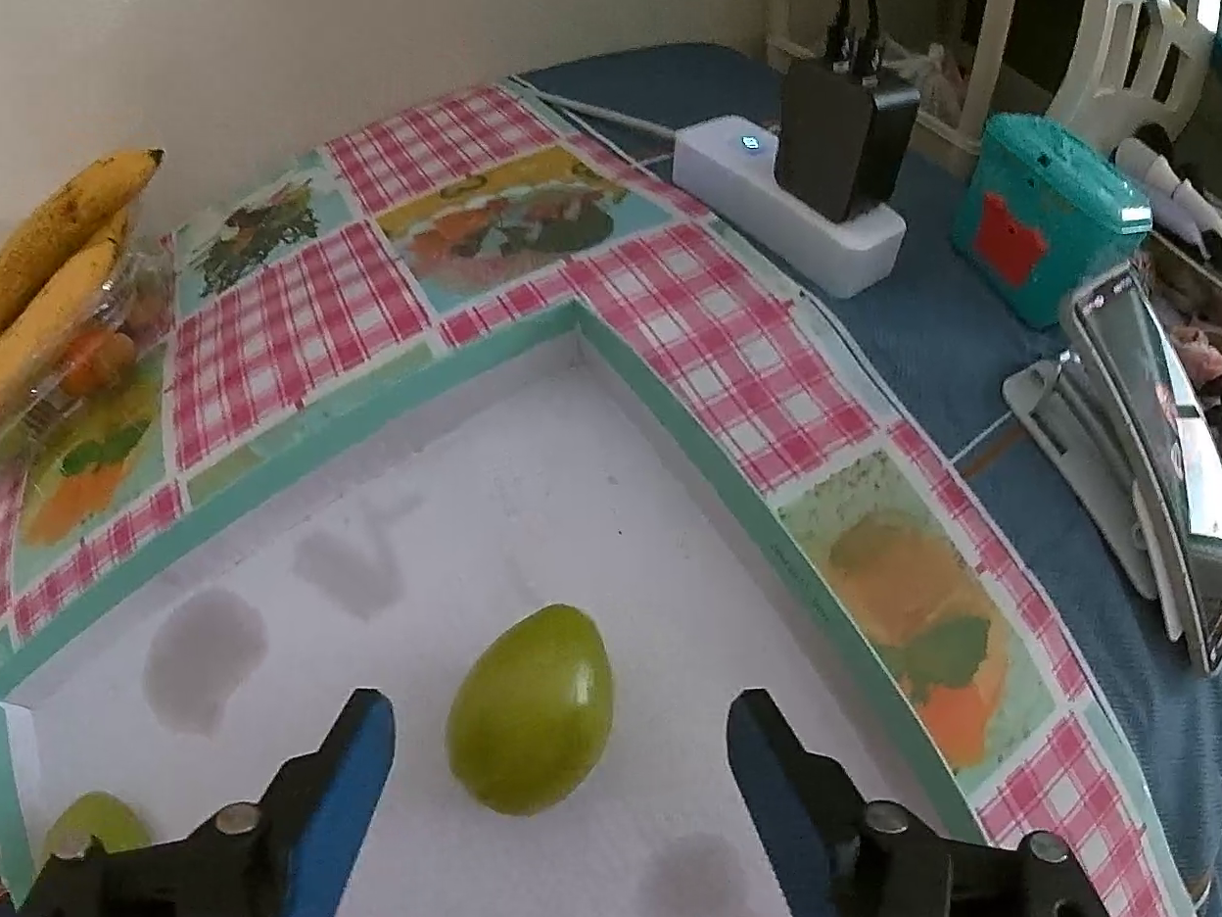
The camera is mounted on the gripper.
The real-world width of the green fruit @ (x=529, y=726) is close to 48 mm.
